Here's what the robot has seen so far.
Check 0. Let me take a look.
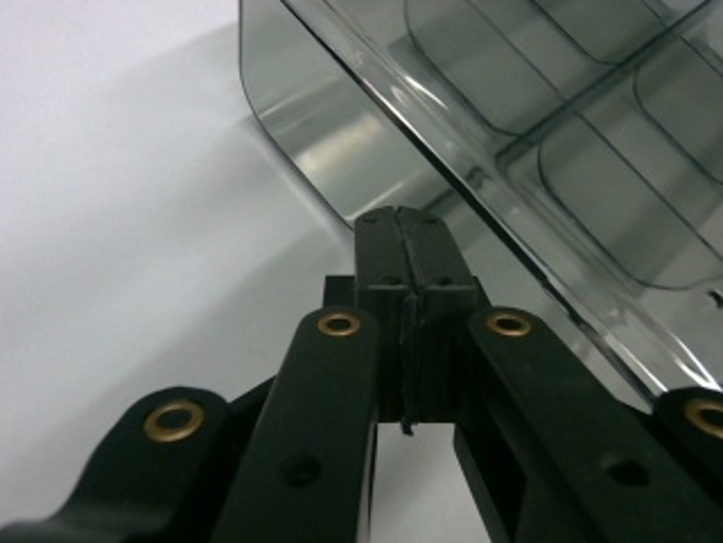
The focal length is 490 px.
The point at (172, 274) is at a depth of 116 mm.
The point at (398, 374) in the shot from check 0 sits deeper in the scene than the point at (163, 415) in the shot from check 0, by 21 mm.
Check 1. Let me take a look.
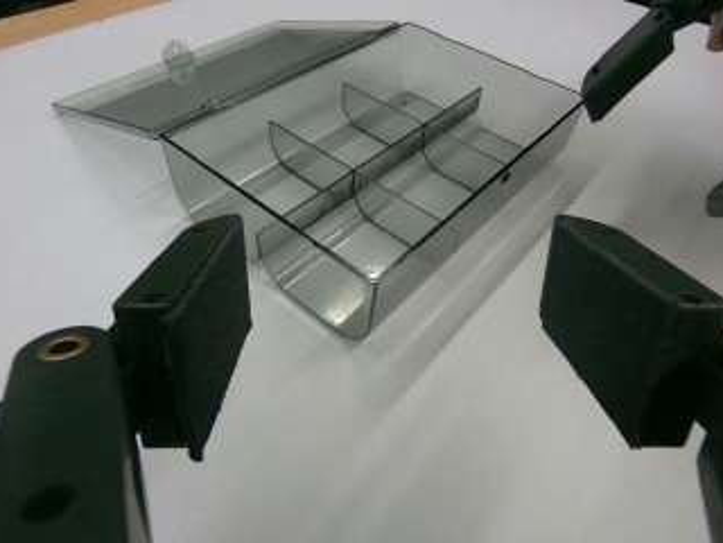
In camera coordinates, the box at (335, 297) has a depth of 188 mm.
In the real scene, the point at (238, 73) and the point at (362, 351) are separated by 234 mm, point to point.
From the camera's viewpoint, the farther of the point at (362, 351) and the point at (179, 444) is the point at (362, 351).
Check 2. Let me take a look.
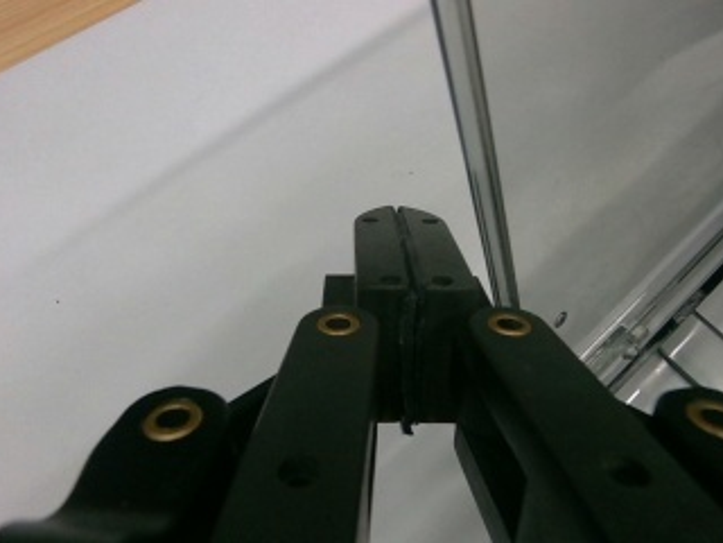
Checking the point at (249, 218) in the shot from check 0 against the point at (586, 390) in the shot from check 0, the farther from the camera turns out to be the point at (249, 218) in the shot from check 0.
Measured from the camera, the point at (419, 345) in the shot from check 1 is 204 mm away.
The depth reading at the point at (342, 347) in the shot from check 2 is 72 mm.
